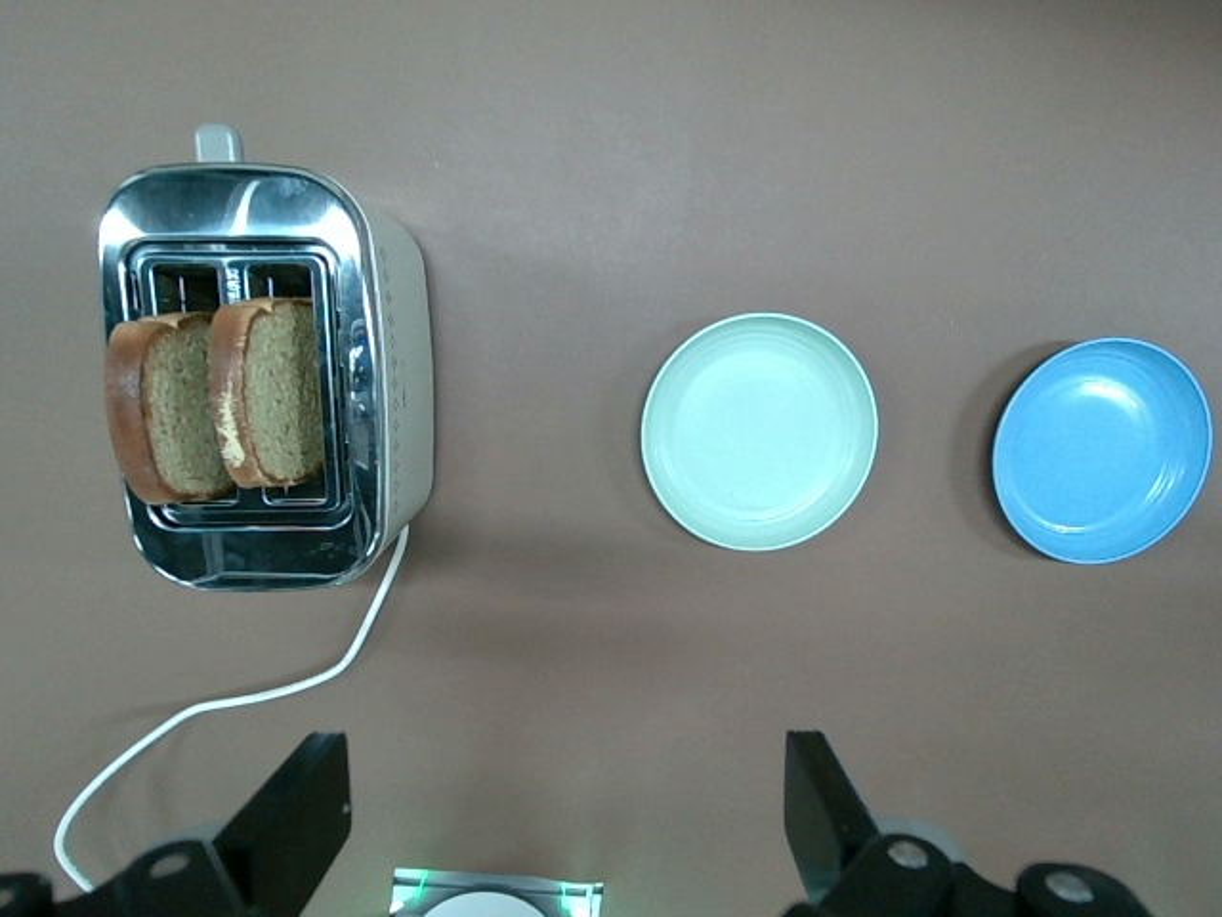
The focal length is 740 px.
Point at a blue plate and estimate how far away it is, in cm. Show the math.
Location: (1104, 453)
Endpoints: (1019, 534), (1186, 366)
Span in pixels = √((1186 − 1019)² + (534 − 366)²) = 237 px
Actual span ≈ 19.5 cm
Depth = focal length × actual span / span in pixels = 740 × 19.5 / 237 = 60.9 cm
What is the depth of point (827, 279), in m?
0.615
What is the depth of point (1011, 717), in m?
0.696
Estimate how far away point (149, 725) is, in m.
0.646
